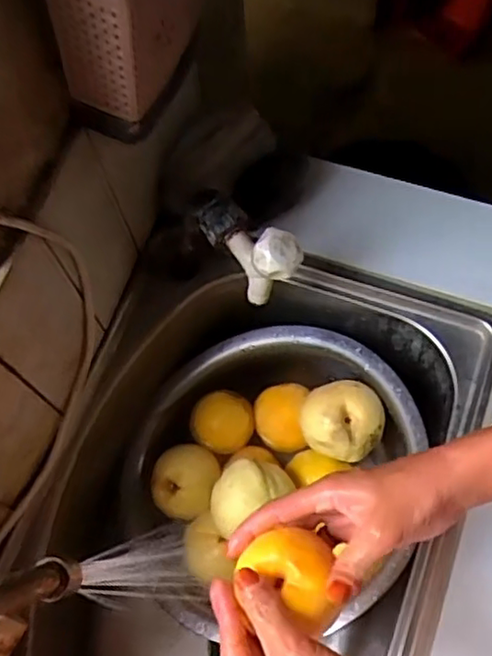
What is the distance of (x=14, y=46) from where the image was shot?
0.436 meters

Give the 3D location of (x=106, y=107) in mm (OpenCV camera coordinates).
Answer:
(-103, -162, 494)

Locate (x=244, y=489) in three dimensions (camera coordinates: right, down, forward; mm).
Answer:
(-1, 161, 626)

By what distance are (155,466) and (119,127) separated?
37.7cm

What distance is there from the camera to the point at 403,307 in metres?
0.682

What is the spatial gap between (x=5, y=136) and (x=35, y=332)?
6.45 inches

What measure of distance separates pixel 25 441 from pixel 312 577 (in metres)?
0.296

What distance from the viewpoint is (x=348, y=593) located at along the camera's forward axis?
0.392 m

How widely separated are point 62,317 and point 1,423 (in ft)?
0.361

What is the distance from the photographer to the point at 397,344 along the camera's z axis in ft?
2.375

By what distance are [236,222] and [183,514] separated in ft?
1.082

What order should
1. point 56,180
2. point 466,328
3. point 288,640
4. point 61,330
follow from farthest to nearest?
1. point 466,328
2. point 61,330
3. point 56,180
4. point 288,640

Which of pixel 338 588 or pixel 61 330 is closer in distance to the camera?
pixel 338 588

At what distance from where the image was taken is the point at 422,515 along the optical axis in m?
0.398

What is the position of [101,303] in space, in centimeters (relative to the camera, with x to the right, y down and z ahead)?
(-14.3, -2.3, 64.6)

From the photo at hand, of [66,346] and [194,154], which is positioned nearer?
[66,346]

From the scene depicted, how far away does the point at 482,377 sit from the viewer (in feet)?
2.121

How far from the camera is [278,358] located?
0.761 m

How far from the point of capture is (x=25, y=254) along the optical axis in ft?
1.628

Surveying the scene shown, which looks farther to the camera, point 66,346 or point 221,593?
point 66,346

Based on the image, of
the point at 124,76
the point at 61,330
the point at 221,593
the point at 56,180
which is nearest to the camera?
the point at 221,593

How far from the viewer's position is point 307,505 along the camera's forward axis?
433mm

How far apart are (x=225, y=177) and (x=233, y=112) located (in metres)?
0.071
